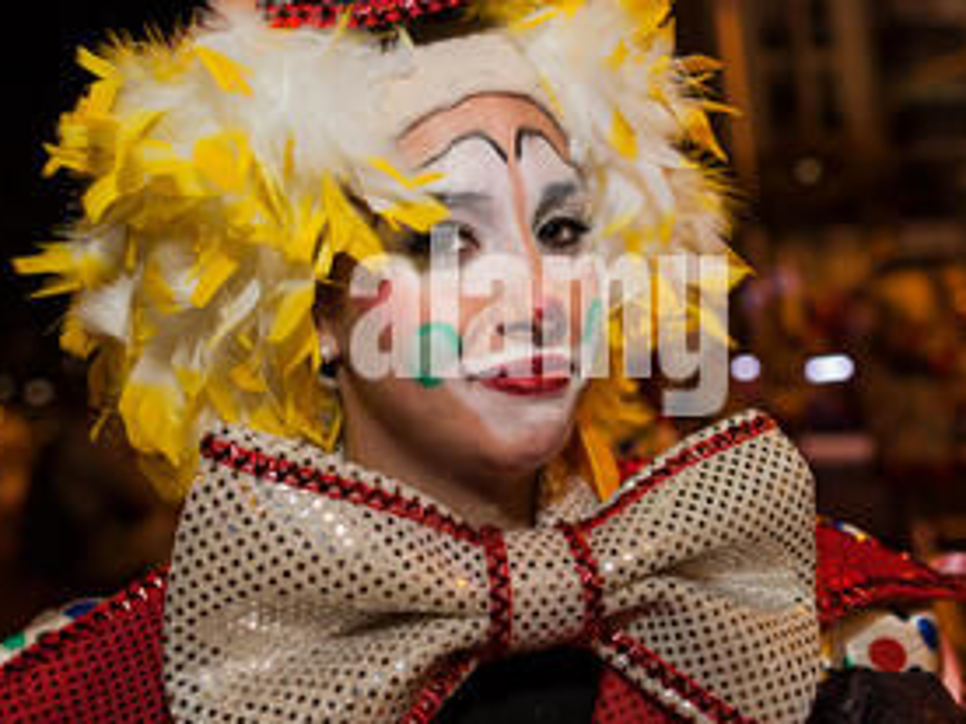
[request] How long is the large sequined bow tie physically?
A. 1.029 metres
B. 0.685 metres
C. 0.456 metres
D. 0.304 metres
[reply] D
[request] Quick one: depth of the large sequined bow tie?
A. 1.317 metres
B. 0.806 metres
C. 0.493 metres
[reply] B
